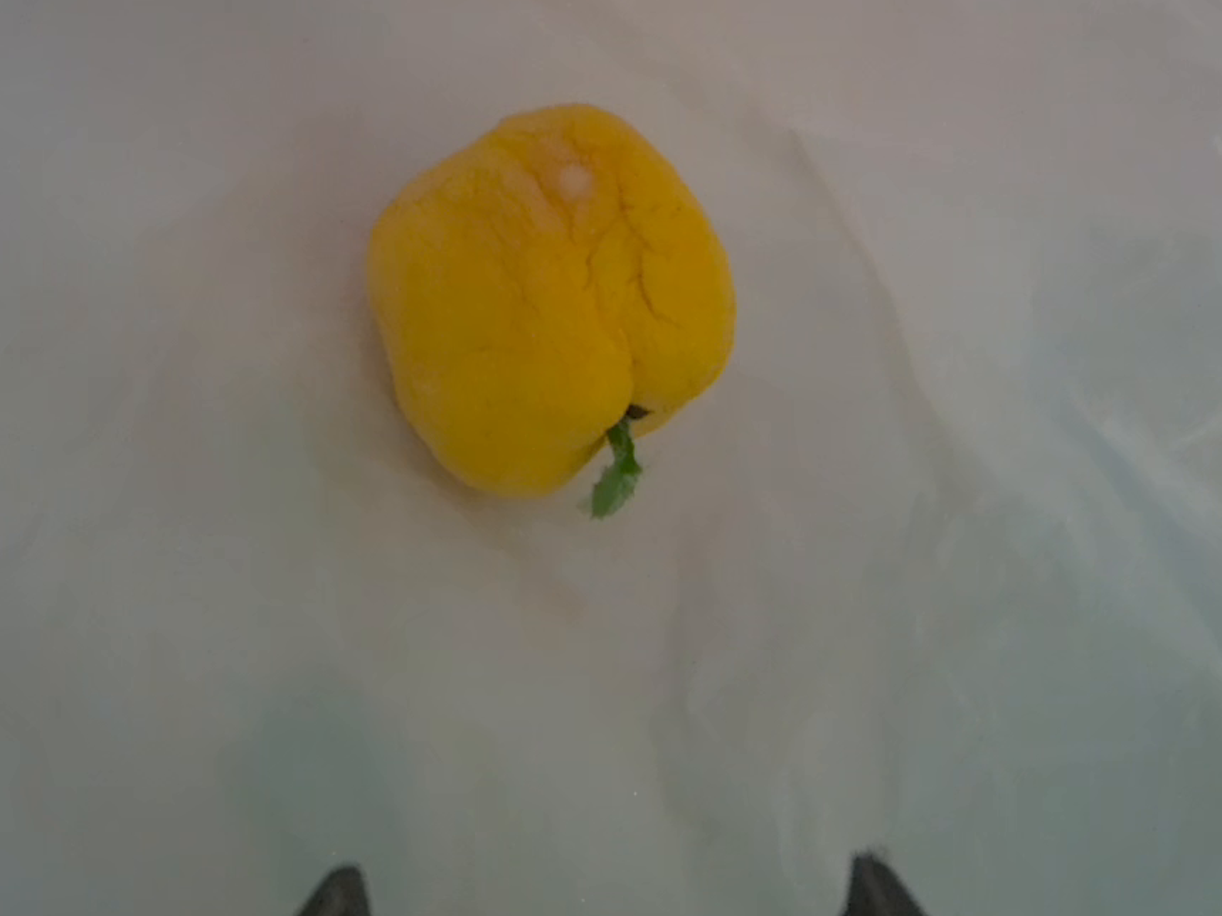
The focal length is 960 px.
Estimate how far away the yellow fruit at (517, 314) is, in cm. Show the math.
Real size ≈ 6.4 cm
Edge pixels: (395, 392), (696, 201)
Apparent size = √((696 - 395)² + (392 - 201)²) = 356 px
Depth = focal length × real size / apparent size = 960 × 6.4 / 356 = 17.3 cm
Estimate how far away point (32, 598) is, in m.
0.140
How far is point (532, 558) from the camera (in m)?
0.190
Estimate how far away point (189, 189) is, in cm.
18.7
